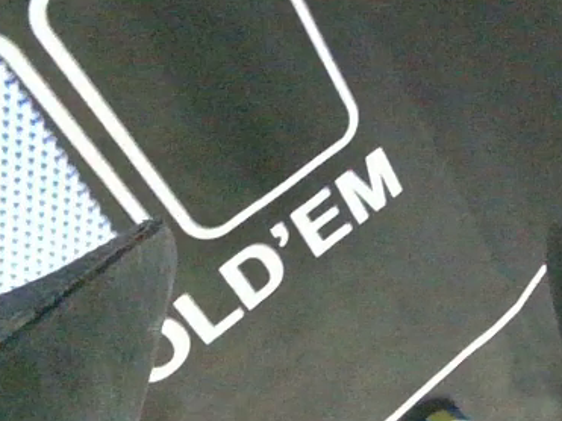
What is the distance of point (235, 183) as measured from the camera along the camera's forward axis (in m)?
0.219

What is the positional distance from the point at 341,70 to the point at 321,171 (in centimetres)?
3.6

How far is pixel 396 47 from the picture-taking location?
0.738 ft

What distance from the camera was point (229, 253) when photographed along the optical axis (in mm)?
228

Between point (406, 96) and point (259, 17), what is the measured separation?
0.064 m

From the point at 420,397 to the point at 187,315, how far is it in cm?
12.3

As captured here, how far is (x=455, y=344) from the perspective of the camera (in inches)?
11.42

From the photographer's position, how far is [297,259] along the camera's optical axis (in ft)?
0.787

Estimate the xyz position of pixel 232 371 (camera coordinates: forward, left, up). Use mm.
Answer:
(246, 17, -58)

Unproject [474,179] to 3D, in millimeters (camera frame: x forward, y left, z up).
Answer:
(261, -80, 13)

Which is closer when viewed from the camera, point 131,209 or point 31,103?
point 31,103

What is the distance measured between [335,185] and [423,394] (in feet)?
0.382

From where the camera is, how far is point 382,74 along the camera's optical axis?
0.227 m

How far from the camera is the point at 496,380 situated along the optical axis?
31.0 centimetres

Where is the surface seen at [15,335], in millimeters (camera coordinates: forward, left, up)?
(91, 34, -16)

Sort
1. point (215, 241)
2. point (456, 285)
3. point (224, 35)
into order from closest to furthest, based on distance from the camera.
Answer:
1. point (224, 35)
2. point (215, 241)
3. point (456, 285)

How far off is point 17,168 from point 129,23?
5.1 centimetres

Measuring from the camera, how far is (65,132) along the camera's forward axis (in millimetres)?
193

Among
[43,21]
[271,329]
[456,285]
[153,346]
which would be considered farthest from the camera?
[456,285]

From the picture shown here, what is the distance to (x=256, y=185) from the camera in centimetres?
22.3

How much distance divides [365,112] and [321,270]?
0.200 feet

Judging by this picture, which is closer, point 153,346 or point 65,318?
point 65,318

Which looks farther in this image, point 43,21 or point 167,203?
point 167,203
